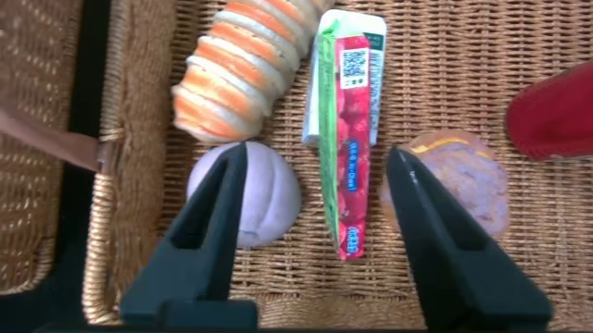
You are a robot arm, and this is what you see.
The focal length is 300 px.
quick q: the spot at pixel (525, 202) farther from cam than the red can at (550, 110)?
1: Yes 2: No
Answer: 1
Let me know whether the pale pinkish potato at (264, 199) is farther from the camera than 0.1 m.
1: No 2: Yes
Answer: 2
If you measured from the camera, would the spot at pixel (338, 13) or the spot at pixel (77, 194) be closer?
1: the spot at pixel (77, 194) 2: the spot at pixel (338, 13)
Answer: 2
Give the depth of the spot at pixel (333, 232) relative to the camera.
1: 0.09 m 2: 0.19 m
Answer: 2
How far away from the viewer does the spot at pixel (263, 134) sit?
1: 0.35 m 2: 0.54 m 3: 0.22 m
Answer: 3
Give an estimate of the distance between the pale pinkish potato at (264, 199) and the red can at (550, 110).
1: 0.06 m 2: 0.04 m 3: 0.18 m 4: 0.11 m
Answer: 3
